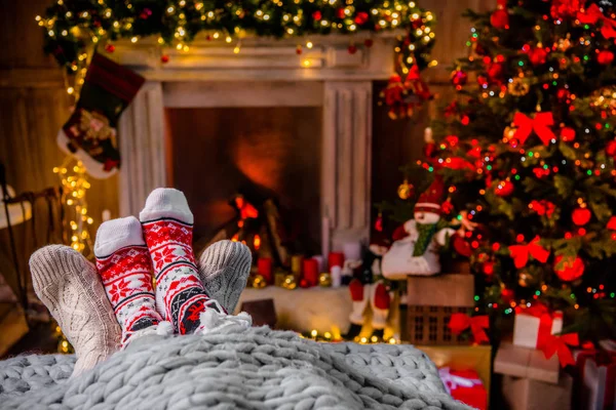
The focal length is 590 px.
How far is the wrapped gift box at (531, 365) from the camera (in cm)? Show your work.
Edge pixels: (495, 356), (560, 370)
True size ≈ 26.3 cm
Size in the image = √((560 − 495)² + (370 − 356)²) = 66 px
Depth = focal length × true size / size in the image = 590 × 26.3 / 66 = 235.1 cm
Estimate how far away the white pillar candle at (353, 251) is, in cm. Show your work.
Edge pixels: (342, 250), (361, 250)
True size ≈ 9.9 cm
Size in the image = 361 − 342 = 19 px
Depth = focal length × true size / size in the image = 590 × 9.9 / 19 = 307.4 cm
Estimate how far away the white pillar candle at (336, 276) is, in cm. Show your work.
Edge pixels: (335, 265), (335, 287)
True size ≈ 11.4 cm
Size in the image = 287 − 265 = 22 px
Depth = focal length × true size / size in the image = 590 × 11.4 / 22 = 305.7 cm
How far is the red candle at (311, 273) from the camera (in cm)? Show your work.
Edge pixels: (311, 257), (311, 286)
True size ≈ 14.9 cm
Size in the image = 286 − 257 = 29 px
Depth = focal length × true size / size in the image = 590 × 14.9 / 29 = 303.1 cm
